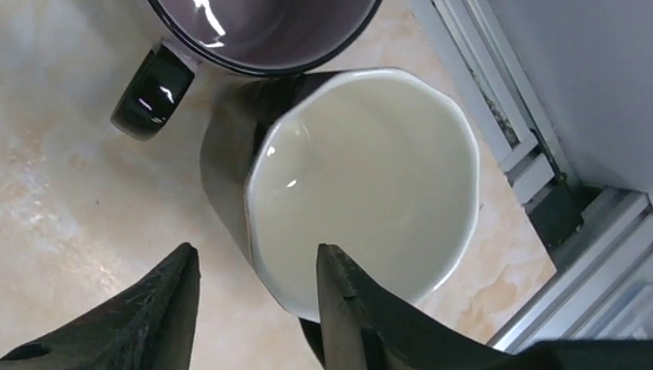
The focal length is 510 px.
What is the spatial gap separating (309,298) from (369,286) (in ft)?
0.18

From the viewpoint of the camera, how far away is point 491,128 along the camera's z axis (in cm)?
34.1

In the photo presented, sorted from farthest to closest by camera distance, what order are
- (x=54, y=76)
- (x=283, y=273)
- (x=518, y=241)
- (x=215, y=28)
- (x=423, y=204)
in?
1. (x=518, y=241)
2. (x=215, y=28)
3. (x=54, y=76)
4. (x=423, y=204)
5. (x=283, y=273)

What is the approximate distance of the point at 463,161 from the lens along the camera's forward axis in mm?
172

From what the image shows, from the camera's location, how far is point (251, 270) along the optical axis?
271 millimetres

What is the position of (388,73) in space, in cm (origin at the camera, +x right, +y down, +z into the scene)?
(1.8, -3.3, 15.3)

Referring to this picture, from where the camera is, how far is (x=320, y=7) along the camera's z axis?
0.21m

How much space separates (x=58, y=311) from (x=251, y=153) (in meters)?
0.15

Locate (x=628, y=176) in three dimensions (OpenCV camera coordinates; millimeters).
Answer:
(210, -6, 377)

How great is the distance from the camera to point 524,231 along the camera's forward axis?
34.8 centimetres

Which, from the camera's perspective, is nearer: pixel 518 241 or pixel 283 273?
pixel 283 273

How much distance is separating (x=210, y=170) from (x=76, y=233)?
2.75 inches

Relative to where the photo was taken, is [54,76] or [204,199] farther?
[204,199]

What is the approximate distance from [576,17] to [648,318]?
252 millimetres

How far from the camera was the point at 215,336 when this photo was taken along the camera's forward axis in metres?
0.27

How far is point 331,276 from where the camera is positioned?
0.12 m

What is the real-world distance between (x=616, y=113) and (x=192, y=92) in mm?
264

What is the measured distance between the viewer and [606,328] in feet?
1.31

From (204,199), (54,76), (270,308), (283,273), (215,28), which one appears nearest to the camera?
(283,273)

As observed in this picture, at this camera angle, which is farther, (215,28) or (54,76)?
(215,28)

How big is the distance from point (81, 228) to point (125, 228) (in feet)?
0.07

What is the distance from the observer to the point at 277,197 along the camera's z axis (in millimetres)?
247

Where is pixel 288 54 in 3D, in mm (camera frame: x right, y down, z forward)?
(-15, -49, 189)
